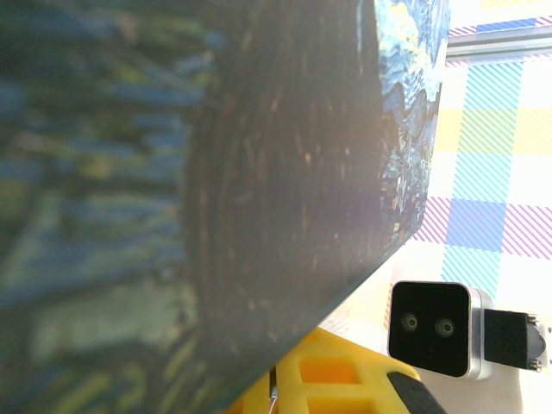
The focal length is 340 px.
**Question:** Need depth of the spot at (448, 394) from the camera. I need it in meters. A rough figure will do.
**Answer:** approximately 0.15 meters

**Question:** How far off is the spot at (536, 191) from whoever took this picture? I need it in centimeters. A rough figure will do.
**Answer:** approximately 57 centimeters

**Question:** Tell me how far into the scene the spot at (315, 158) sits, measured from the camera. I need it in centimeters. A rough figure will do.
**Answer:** approximately 7 centimeters

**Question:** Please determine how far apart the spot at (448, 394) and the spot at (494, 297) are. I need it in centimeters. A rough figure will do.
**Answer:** approximately 52 centimeters

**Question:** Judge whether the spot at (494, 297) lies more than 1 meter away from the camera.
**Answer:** no

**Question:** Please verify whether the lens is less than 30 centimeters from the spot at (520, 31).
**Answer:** no

